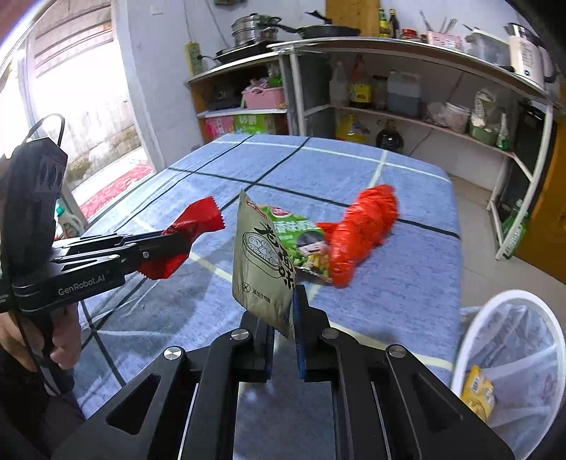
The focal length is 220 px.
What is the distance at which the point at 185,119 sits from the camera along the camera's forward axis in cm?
107.3

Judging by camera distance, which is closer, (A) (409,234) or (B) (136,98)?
(A) (409,234)

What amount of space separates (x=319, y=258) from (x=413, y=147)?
1.15 meters

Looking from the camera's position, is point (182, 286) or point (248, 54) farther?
point (248, 54)

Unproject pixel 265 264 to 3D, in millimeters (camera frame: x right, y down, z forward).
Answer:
(-7, 12, 97)

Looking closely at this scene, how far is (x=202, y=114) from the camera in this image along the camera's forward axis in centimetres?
110.5

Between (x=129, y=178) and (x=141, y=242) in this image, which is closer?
(x=141, y=242)

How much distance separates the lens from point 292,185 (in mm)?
314

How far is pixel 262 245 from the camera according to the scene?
102 millimetres

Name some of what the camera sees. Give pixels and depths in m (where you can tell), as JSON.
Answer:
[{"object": "red crumpled bag", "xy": [364, 226], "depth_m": 0.184}, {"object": "yellow packet", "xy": [477, 392]}, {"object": "green snack bag", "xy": [301, 243], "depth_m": 0.155}, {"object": "white mesh bin", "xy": [509, 346]}, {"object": "grey-green sachet", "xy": [261, 269], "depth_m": 0.094}]

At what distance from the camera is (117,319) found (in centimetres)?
17.4

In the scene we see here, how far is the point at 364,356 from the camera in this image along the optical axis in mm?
67

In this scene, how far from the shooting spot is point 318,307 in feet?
0.56

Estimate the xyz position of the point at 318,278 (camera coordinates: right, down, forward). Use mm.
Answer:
(33, 36, 193)

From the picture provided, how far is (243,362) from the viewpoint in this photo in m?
0.07

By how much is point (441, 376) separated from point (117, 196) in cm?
212.6

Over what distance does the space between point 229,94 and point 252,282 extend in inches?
49.61

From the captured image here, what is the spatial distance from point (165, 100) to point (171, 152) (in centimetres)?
32.6
